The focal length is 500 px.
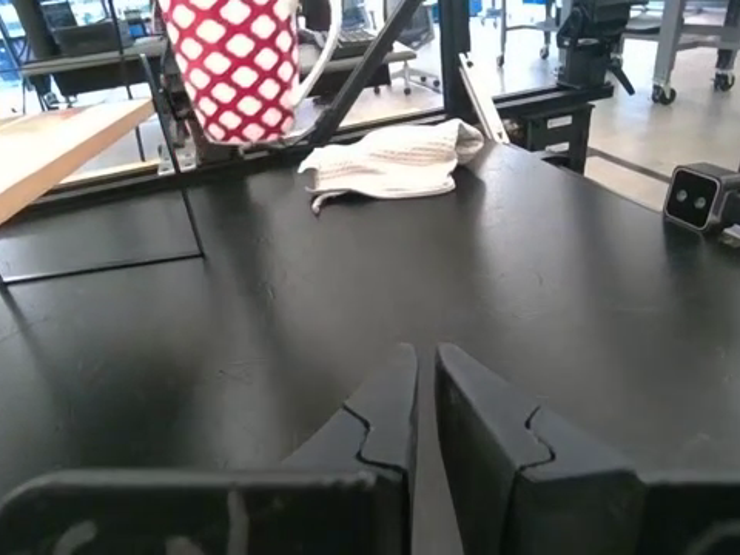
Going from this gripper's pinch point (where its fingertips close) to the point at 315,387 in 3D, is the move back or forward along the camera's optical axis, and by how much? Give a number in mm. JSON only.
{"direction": "forward", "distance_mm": 203}

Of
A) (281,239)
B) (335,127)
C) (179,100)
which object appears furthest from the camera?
(335,127)

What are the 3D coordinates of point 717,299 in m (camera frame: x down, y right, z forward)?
(0.015, 0.236, 0.331)

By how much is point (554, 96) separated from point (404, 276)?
0.572 m

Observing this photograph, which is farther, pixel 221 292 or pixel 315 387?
pixel 221 292

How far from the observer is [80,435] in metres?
0.303

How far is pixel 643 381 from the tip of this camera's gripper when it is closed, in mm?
226

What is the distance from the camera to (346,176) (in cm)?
57.6

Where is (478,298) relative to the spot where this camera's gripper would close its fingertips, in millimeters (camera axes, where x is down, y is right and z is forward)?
(-5, 69, 261)

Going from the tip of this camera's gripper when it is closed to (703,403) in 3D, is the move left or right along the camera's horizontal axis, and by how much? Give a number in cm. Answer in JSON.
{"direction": "right", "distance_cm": 16.6}

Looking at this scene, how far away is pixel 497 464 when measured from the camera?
0.065m

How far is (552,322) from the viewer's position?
0.334m

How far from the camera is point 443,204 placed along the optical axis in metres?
0.520

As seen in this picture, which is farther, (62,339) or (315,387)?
(62,339)

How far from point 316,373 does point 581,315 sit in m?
0.183

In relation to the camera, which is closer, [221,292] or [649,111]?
[221,292]

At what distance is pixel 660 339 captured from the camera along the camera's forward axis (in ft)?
1.002

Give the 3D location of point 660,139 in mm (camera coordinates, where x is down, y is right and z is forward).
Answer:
(-827, 1741, 2935)

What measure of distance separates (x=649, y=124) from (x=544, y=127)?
2.922m

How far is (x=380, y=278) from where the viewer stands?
0.413 meters

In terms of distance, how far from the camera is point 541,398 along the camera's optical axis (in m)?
0.278

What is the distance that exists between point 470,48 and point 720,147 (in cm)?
270.0

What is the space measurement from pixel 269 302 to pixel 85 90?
0.931 metres

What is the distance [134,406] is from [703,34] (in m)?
4.238

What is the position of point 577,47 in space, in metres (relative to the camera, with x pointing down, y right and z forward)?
(-0.376, 0.338, 0.804)

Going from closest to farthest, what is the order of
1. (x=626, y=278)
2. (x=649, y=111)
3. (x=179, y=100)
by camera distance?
1. (x=626, y=278)
2. (x=179, y=100)
3. (x=649, y=111)

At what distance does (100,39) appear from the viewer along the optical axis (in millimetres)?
1046
